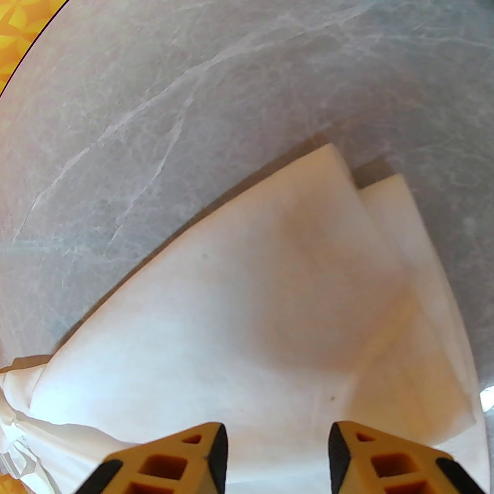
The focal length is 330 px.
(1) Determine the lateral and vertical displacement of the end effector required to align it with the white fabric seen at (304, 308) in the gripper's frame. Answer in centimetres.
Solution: 0.9 to the right, 2.0 up
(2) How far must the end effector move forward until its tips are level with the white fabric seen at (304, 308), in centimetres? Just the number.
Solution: 3.5
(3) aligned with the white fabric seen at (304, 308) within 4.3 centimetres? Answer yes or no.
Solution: yes
